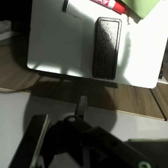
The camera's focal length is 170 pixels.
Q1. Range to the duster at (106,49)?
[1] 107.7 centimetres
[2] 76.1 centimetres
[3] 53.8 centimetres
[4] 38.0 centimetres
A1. [4]

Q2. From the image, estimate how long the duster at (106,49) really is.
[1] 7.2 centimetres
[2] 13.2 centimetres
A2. [2]

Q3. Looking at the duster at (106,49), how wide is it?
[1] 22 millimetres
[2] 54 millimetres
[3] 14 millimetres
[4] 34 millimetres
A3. [2]

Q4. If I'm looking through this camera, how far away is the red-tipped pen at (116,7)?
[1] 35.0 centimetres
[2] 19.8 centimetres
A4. [1]

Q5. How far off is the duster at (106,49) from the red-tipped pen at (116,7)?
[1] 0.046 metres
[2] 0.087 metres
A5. [2]

